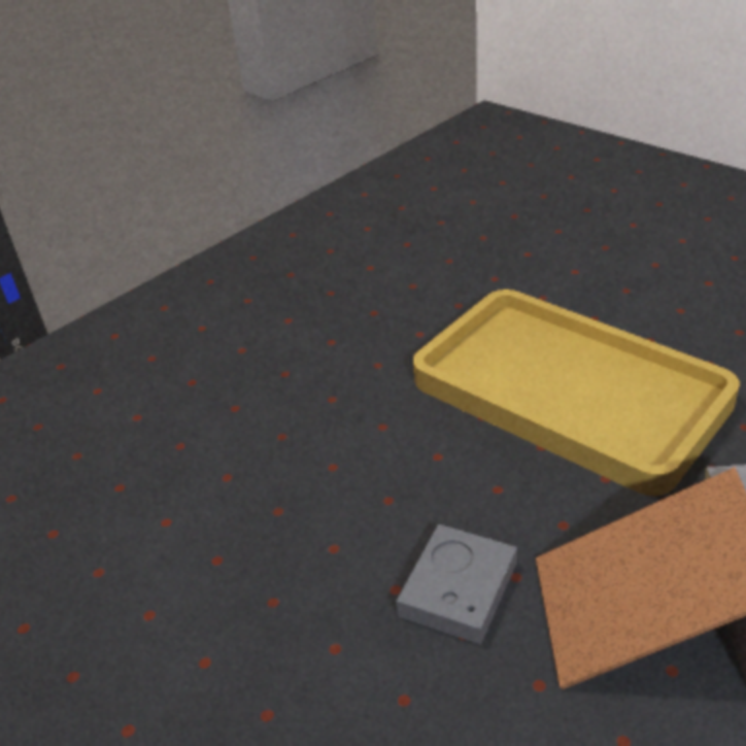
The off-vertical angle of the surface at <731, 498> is 59°.
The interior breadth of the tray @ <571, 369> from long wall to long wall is 5.1 in.
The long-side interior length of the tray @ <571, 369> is 9.0 in.
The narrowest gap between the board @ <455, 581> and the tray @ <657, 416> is 4.3 in.
